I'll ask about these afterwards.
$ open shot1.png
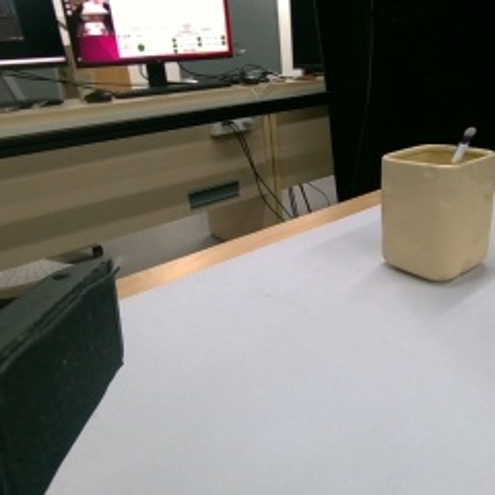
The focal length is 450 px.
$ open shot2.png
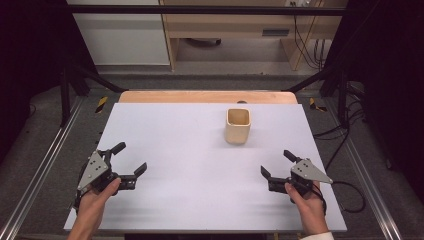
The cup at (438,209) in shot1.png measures 97 millimetres across.
